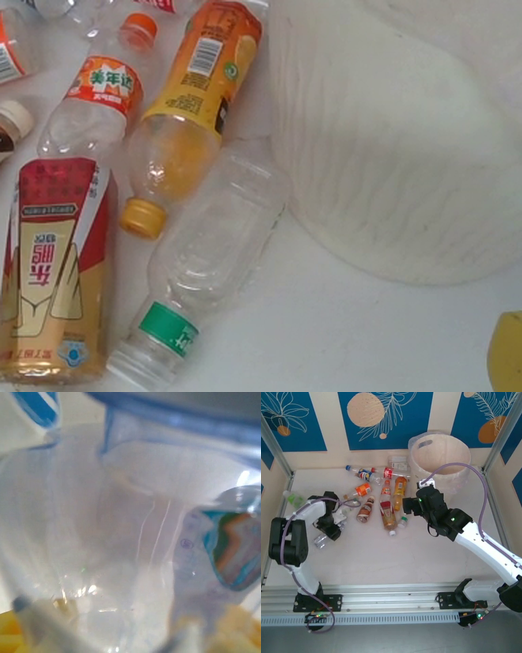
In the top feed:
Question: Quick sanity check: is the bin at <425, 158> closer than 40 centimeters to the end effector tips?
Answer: yes

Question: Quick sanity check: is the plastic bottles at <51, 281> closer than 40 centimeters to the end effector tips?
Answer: yes

